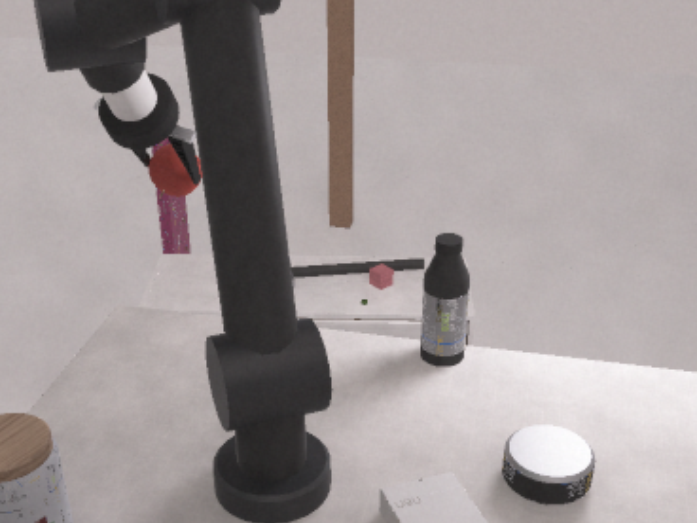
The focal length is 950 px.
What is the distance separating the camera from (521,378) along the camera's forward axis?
106.8 cm

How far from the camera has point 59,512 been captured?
80.6cm

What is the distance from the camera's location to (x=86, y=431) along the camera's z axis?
3.215 feet

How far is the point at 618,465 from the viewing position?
3.070 feet

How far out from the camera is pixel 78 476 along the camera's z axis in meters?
0.916

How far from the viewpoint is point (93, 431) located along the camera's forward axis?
98.0cm

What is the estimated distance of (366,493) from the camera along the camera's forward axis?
897 mm

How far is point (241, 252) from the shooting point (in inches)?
31.03

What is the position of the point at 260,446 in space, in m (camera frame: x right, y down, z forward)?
(-0.079, 0.166, 0.841)

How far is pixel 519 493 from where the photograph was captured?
0.889 metres

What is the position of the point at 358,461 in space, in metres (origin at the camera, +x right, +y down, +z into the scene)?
(0.011, 0.200, 0.939)

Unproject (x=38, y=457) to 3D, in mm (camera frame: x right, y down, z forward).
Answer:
(-257, 162, 771)
